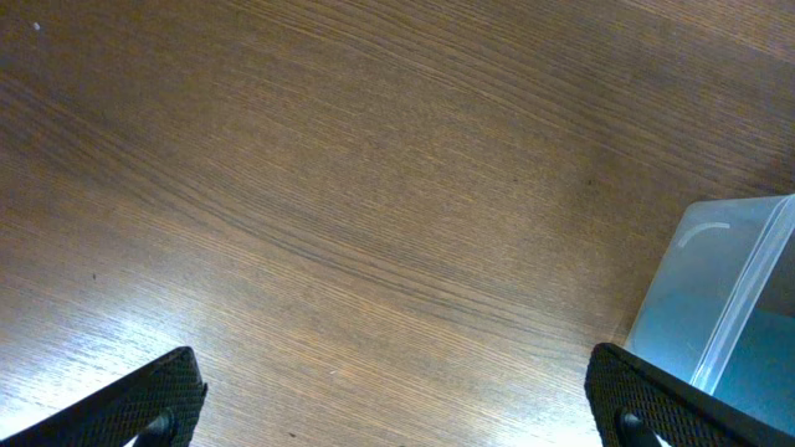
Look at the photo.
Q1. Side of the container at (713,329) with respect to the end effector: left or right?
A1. The container? right.

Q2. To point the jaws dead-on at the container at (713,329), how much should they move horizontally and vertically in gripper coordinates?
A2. Shift 17 cm right and 7 cm down.

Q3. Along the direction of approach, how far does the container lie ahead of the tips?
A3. 9 cm ahead.

